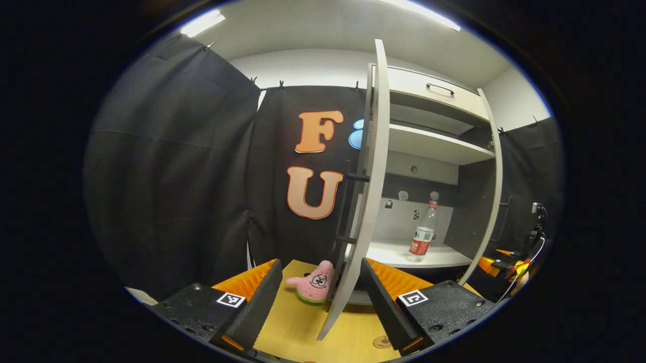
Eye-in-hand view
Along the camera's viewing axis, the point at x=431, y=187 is 0.614 metres out.
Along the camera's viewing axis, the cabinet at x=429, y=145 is 0.482 metres out.
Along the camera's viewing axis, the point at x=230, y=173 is 0.725 metres out.
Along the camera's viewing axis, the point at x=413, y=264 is 0.375 metres out.
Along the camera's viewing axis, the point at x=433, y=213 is 0.384 metres out.
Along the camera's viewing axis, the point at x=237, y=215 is 0.755 metres out.
